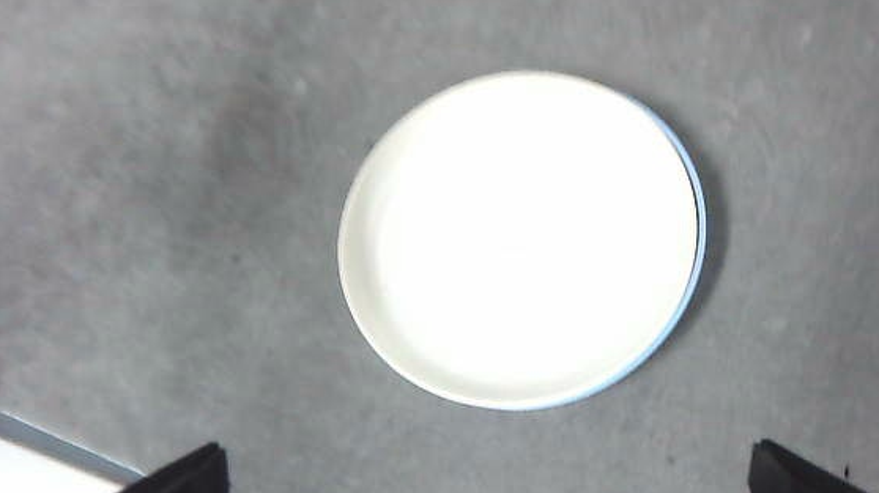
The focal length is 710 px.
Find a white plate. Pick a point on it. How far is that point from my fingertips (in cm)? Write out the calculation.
Where the fingertips would meet: at (494, 464), depth ≈ 12.3 cm
White plate: at (523, 233), depth ≈ 42.8 cm
Ahead = object depth - fingertip depth = 42.8 - 12.3 = 30.5 cm
Right of the fingertips ≈ 2.0 cm
Down from the fingertips ≈ -6.6 cm
Distance = √(ahead² + right² + down²) = √(30.5² + 2.0² + (-6.6)²) = 31.3 cm
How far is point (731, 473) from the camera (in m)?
0.360
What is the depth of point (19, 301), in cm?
53.5
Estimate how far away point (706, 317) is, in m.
0.385
